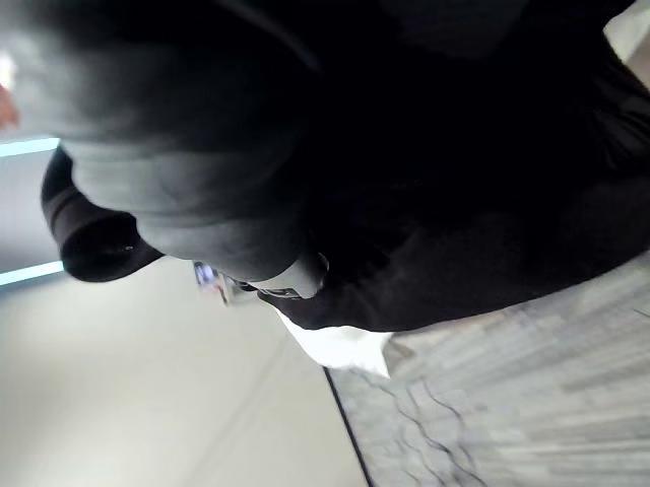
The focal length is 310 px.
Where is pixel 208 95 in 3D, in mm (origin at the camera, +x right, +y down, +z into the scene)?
(-17, -25, 49)

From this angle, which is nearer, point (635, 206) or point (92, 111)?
point (92, 111)

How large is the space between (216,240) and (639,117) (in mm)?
147

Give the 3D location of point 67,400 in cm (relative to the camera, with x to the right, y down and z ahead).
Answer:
(-113.1, 66.4, 138.3)

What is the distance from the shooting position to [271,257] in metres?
0.080

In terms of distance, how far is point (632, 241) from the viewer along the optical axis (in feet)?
0.358

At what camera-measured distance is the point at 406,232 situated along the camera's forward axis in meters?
0.106

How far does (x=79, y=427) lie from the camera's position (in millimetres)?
1363

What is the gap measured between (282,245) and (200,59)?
0.144 ft

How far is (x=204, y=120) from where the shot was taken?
0.051 m

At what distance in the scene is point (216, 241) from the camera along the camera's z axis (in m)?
0.070

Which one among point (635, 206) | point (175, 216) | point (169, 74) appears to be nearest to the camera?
point (169, 74)

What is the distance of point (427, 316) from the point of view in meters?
0.109

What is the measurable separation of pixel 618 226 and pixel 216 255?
137mm

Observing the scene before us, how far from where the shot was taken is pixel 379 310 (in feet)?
0.370

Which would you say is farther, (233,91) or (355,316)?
(355,316)

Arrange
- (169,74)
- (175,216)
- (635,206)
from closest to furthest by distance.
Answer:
1. (169,74)
2. (175,216)
3. (635,206)

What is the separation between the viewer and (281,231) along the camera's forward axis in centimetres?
7.6

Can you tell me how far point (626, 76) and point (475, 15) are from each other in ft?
0.286

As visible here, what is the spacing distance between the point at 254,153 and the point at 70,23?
0.046m

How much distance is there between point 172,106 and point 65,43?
0.039 m

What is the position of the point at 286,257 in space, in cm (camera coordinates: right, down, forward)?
(-0.8, 0.1, 8.4)

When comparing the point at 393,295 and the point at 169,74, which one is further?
the point at 393,295
